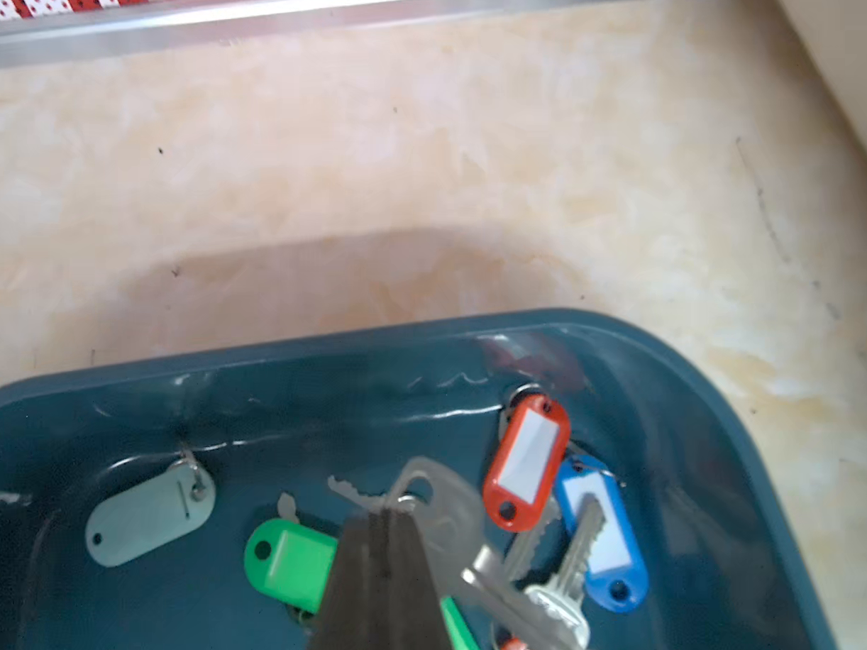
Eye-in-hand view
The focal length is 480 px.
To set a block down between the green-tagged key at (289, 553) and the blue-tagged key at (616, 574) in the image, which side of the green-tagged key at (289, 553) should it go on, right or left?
right
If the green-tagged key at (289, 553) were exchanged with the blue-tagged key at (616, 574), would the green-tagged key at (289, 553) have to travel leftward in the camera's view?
no
